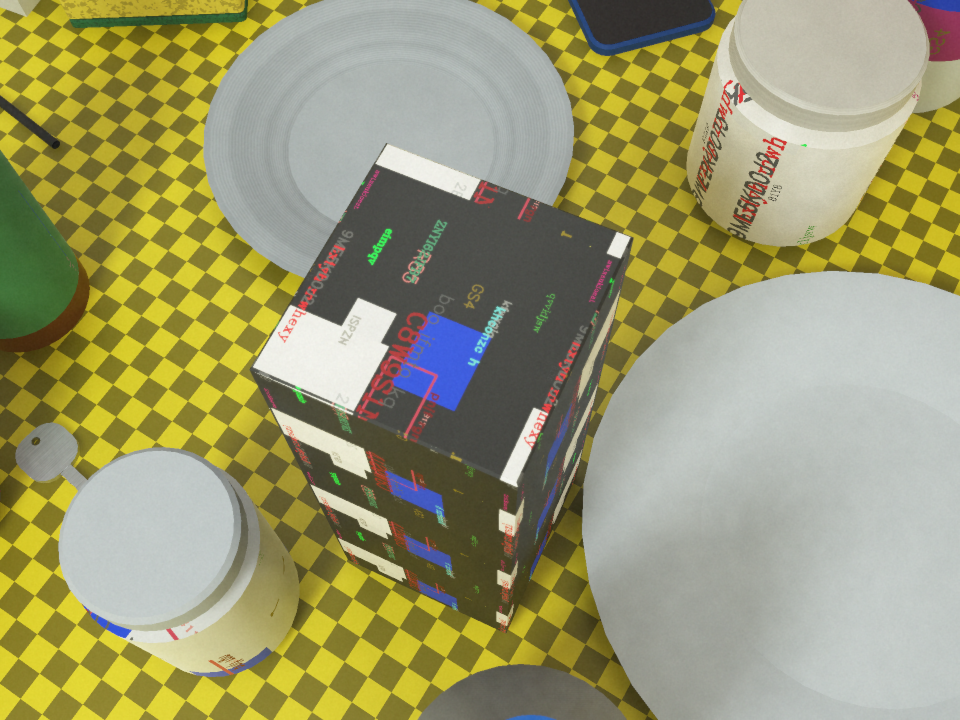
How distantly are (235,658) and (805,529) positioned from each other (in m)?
0.242

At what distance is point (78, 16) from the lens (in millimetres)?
561

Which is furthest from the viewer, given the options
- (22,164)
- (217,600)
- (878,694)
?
(22,164)

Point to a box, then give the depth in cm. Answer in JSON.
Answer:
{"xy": [445, 377], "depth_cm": 26.1}

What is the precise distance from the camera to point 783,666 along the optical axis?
0.423 metres

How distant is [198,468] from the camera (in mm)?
351

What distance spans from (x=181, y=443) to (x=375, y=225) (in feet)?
0.753

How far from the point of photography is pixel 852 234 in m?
0.512

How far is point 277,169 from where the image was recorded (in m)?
0.522

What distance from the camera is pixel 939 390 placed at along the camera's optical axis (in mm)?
470

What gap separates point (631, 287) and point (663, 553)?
0.132 meters

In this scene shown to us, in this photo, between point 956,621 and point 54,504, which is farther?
point 54,504

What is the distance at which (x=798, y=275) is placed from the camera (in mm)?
484

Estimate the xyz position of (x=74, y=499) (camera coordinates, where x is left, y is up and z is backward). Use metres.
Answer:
(0.135, -0.047, -0.348)

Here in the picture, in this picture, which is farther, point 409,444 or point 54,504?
point 54,504

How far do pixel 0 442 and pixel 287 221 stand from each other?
0.165 meters

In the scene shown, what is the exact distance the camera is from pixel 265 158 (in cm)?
52.3

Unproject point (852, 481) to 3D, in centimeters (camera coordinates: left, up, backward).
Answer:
(-16.3, -5.3, -45.5)
